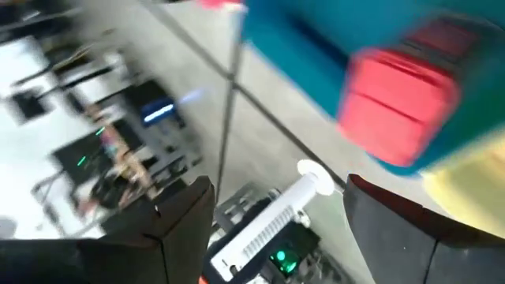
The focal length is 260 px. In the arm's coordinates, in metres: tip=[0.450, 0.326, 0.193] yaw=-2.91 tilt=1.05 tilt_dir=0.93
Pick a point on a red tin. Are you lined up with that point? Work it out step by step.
Red tin: pixel (402, 103)
Spot straight below the gripper: (397, 102)
Offset right in the image ≈ 0.003 m
Offset up in the image ≈ 0.001 m
Image right, in the arm's axes = (cos(yaw), sin(yaw)) = (cos(-2.91), sin(-2.91)) = (-0.973, -0.230)
Image up, in the arm's axes = (-sin(yaw), cos(yaw)) = (0.230, -0.973)
Move = offset right * image right + offset up * image up = 0.003 * (-0.973, -0.230) + 0.001 * (0.230, -0.973) = (-0.003, -0.002) m
New position = tip + move = (0.450, 0.326) + (-0.003, -0.002) = (0.447, 0.324) m
Distance to move = sqrt((-0.003)^2 + (-0.002)^2) = 0.004 m
Lined up (within 0.02 m)? 0.004 < 0.02, so yes
